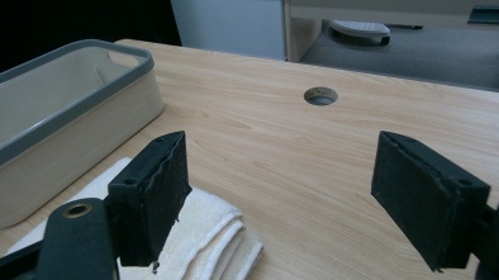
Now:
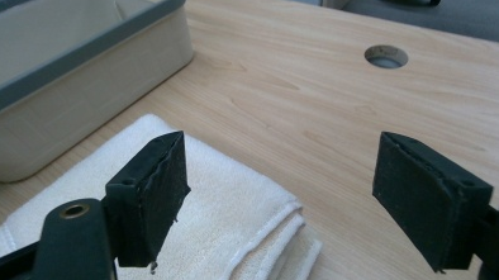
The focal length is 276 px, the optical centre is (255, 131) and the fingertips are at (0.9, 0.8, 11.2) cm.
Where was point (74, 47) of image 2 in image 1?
[63, 110]
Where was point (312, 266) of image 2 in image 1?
[254, 261]
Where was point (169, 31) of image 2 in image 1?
[141, 90]
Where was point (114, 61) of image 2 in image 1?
[96, 118]
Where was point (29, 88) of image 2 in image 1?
[26, 145]
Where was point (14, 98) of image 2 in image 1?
[13, 154]
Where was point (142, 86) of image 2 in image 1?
[120, 136]
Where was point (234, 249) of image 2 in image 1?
[190, 250]
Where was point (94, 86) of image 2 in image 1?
[79, 140]
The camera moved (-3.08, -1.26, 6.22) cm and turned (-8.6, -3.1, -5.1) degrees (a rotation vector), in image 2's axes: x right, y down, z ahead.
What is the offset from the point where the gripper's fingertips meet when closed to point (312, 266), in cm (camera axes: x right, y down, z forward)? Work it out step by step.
Same point in image 1: (254, 261)
Lens distortion: small
Corrected for the turn = (254, 261) rotated by (8.6, 3.1, 5.1) degrees = (259, 214)
Shift in x = 259 - 312 = -53 px
Pixels from centre = 259 - 255 = 4 px
Depth = (focal length * move right - pixels from centre * move ahead) / shift = (276 * (-3.08) - 4 * 6.22) / (-53) = (-850.08 - 24.88) / (-53) = -874.96 / (-53) = 16.5 cm
Right of the camera = (x - centre x) * depth / focal length = (312 - 255) * 16.5 / 276 = 3.4 cm
Down from the camera = (y - centre y) * depth / focal length = (266 - 131) * 16.5 / 276 = 8.1 cm
From the fingertips = (right, down, depth) - fingertips = (3.4, 8.1, 16.5) - (0.9, 0.8, 11.2) = (2.5, 7.3, 5.3) cm
Between the fingers? no
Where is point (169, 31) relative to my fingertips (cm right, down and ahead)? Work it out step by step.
Same point in image 1: (141, 90)
Lens distortion: small
Corrected for the turn = (141, 90) rotated by (8.6, 3.1, 5.1) degrees = (160, 38)
Shift in x = 160 - 169 = -9 px, too small to triangulate
Estimated depth ≈ 29.7 cm
Right of the camera ≈ -9.4 cm
Down from the camera ≈ -10.9 cm
From the fingertips = (right, down, depth) - fingertips = (-9.4, -10.9, 29.7) - (0.9, 0.8, 11.2) = (-10.3, -11.7, 18.5) cm
Between the fingers? no
